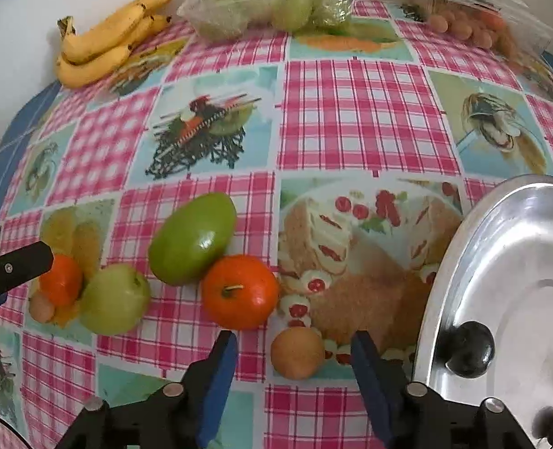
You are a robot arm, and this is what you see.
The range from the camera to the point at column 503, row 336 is 108 mm.
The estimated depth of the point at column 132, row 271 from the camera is 136 mm.
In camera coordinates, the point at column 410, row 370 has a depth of 114 mm.
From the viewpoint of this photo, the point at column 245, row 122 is 195 mm away.
